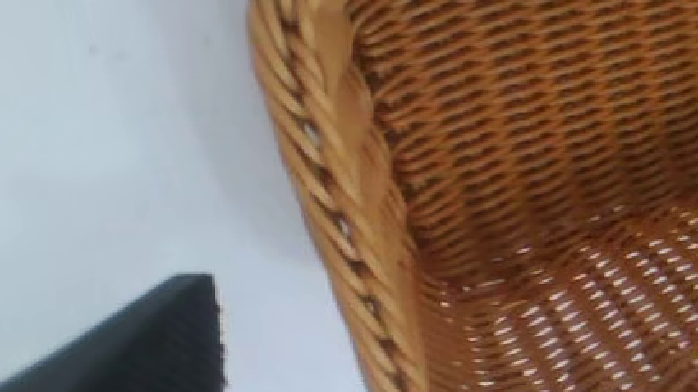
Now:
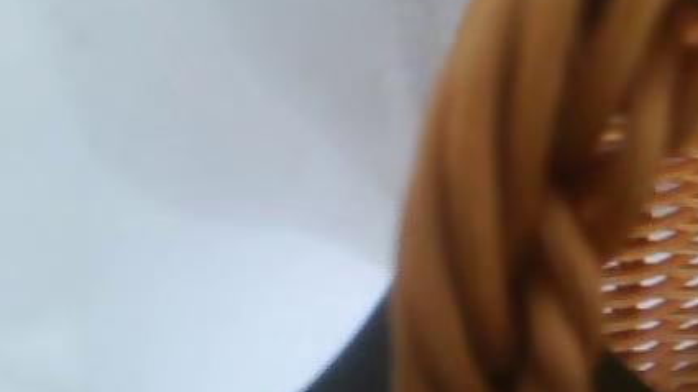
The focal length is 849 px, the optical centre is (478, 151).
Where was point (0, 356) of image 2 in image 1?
[148, 269]
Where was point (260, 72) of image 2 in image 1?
hidden
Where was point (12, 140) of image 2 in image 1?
[156, 106]
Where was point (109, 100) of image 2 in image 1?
[216, 74]
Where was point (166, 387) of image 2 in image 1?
[261, 290]
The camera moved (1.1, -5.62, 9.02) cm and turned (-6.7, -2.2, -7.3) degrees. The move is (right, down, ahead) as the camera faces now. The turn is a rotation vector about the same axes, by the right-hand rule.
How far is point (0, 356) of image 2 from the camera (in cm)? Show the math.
Same point in image 1: (148, 269)
Lens distortion: small
Corrected for the turn = (148, 269) rotated by (6.7, 2.2, 7.3) degrees = (181, 128)
Parallax in y = 128 − 356 = -228 px
Pixels from centre = 128 − 151 = -23 px
Depth = (focal length × move down − pixels from centre × move ahead) ÷ parallax = (849 × (-5.62) − (-23) × 9.02) ÷ (-228) = (-4771.38 − (-207.46)) ÷ (-228) = -4563.92 ÷ (-228) = 20.0 cm
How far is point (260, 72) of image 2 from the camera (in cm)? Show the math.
Same point in image 1: hidden, so can't triangulate
Depth by eye ≈ 19.0 cm
